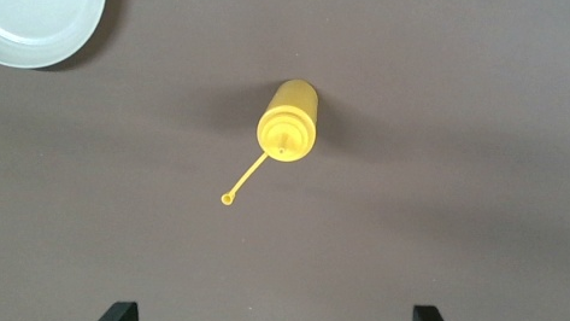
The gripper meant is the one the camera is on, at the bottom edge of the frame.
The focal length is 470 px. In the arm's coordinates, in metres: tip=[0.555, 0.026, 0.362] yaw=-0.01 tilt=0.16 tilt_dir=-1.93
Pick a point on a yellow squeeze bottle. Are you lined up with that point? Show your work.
Yellow squeeze bottle: at (287, 124)
Going straight down, the gripper lands at: (308, 150)
Offset right in the image ≈ -0.015 m
Offset up in the image ≈ 0.022 m
Image right, in the arm's axes = (cos(yaw), sin(yaw)) = (cos(-0.01), sin(-0.01)) = (1.000, -0.010)
Image up, in the arm's axes = (-sin(yaw), cos(yaw)) = (0.010, 1.000)
Move = offset right × image right + offset up × image up = -0.015 × (1.000, -0.010) + 0.022 × (0.010, 1.000) = (-0.015, 0.022) m
Target = tip + move = (0.555, 0.026) + (-0.015, 0.022) = (0.540, 0.048) m
Distance to move = √((-0.015)² + 0.022²) = 0.027 m
Lined up (within 0.02 m)? 0.027 ≥ 0.02, so no
